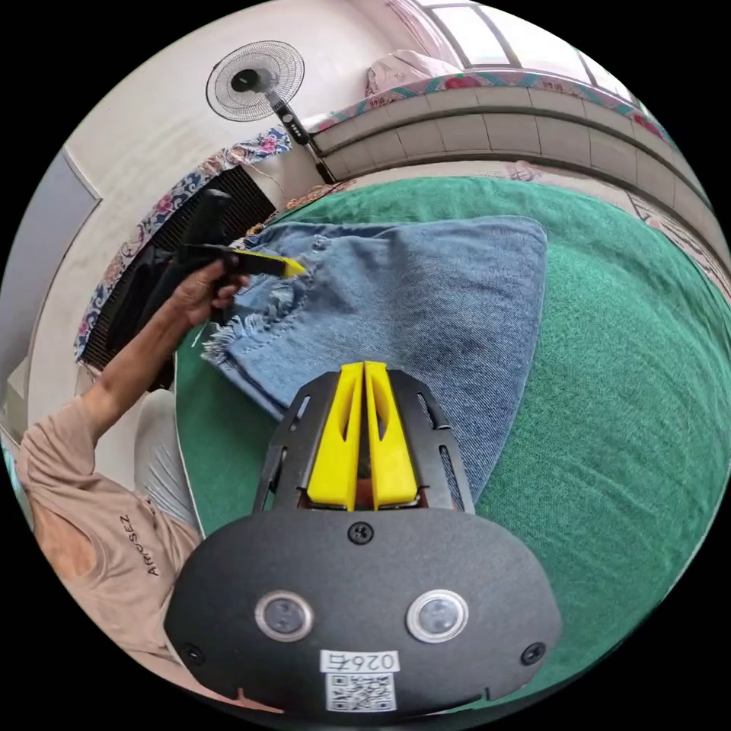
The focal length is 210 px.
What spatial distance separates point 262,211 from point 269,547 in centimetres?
169.3

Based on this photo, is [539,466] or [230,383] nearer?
[539,466]

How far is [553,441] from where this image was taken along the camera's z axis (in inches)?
4.83

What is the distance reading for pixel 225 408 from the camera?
0.319 meters

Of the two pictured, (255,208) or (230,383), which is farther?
(255,208)

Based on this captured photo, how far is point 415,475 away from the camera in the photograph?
0.065 m

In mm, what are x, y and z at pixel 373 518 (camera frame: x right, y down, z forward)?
(1, 38, 48)

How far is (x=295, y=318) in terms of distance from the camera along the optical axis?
0.314 metres

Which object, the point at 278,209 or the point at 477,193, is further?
the point at 278,209

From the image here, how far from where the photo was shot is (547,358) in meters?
0.150

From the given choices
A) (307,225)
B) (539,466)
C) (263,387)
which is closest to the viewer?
(539,466)

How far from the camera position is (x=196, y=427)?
338mm

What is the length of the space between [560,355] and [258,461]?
35.1 cm

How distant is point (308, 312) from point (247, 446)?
21.3 centimetres

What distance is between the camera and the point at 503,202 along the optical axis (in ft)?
0.864

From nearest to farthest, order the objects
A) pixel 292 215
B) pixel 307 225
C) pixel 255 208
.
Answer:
pixel 307 225
pixel 292 215
pixel 255 208

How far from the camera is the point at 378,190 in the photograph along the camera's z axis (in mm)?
484

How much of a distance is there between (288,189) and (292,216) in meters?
0.823

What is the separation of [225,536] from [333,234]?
19.52 inches

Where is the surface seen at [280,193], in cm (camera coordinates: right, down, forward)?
(-62.5, -126.3, 114.3)

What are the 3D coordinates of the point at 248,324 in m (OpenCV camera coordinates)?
(-0.198, -0.077, 0.319)

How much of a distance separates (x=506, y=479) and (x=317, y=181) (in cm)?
195.4

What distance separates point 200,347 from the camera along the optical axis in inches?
19.96
